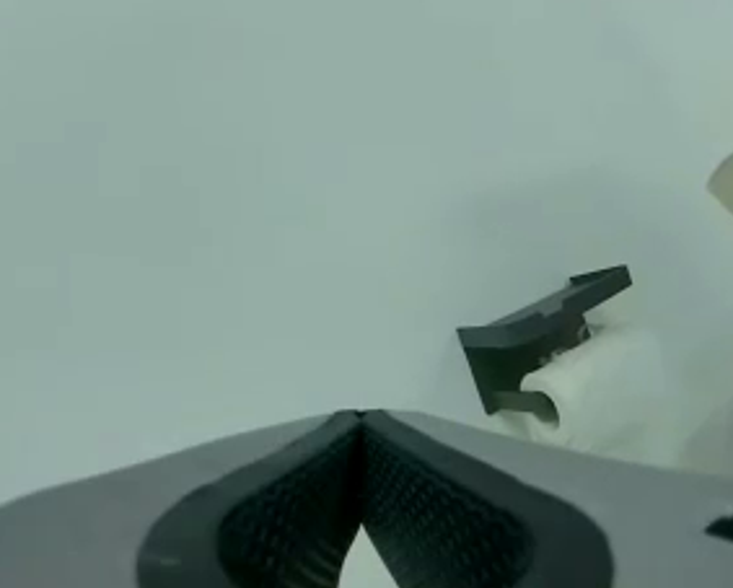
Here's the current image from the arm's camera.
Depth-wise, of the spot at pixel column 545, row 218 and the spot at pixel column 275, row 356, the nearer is the spot at pixel column 275, row 356.
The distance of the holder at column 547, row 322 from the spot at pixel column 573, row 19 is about 53.0 centimetres.
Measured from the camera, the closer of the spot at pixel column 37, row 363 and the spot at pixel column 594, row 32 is the spot at pixel column 37, row 363.
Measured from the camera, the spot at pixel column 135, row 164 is 33.7 centimetres away.
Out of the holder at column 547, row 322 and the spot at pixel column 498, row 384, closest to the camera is the holder at column 547, row 322.
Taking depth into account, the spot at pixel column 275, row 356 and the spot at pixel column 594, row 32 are 69.0 centimetres apart.
